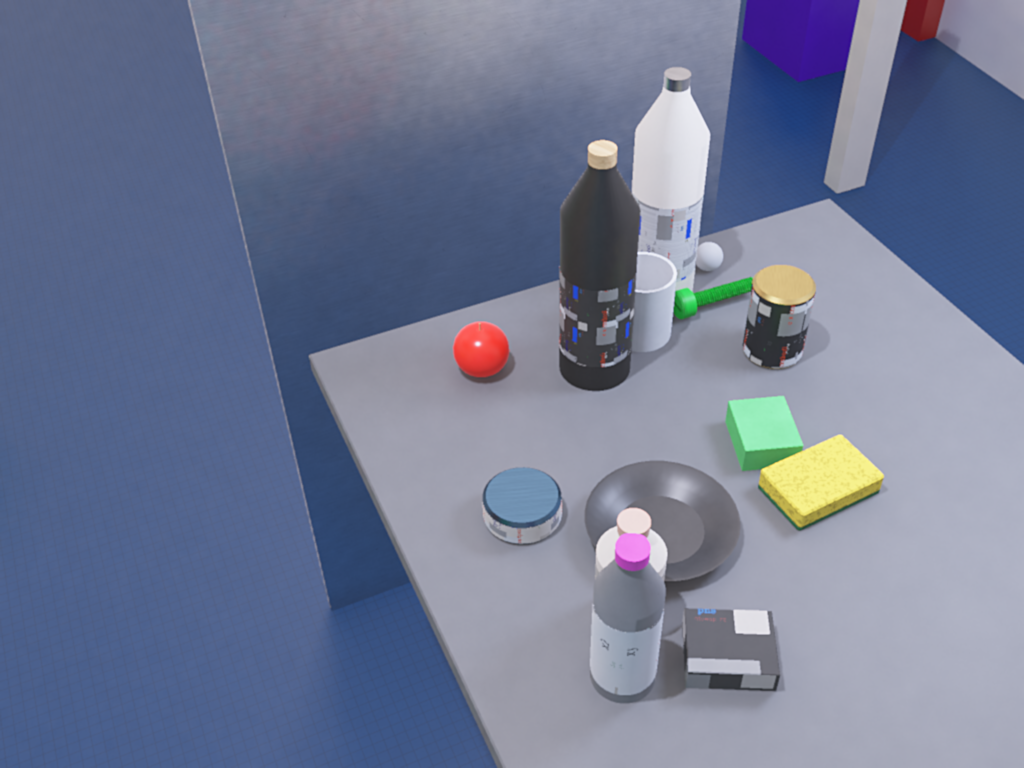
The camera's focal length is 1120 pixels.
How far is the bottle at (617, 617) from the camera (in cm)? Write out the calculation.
True size ≈ 6.1 cm
Endpoints: (592, 616), (662, 620)
Size in pixels = √((662 - 592)² + (620 - 616)²) = 70 px
Depth = focal length × true size / size in pixels = 1120 × 6.1 / 70 = 97.6 cm
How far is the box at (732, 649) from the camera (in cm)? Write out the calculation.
True size ≈ 8.7 cm
Endpoints: (683, 648), (776, 651)
Size in pixels = √((776 - 683)² + (651 - 648)²) = 93 px
Depth = focal length × true size / size in pixels = 1120 × 8.7 / 93 = 104.8 cm
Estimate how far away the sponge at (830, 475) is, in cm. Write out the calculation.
True size ≈ 11.8 cm
Endpoints: (773, 503), (867, 459)
Size in pixels = √((867 - 773)² + (503 - 459)²) = 104 px
Depth = focal length × true size / size in pixels = 1120 × 11.8 / 104 = 127.1 cm
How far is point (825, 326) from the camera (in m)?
1.43
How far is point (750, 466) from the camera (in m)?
1.25
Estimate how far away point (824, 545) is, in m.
1.17
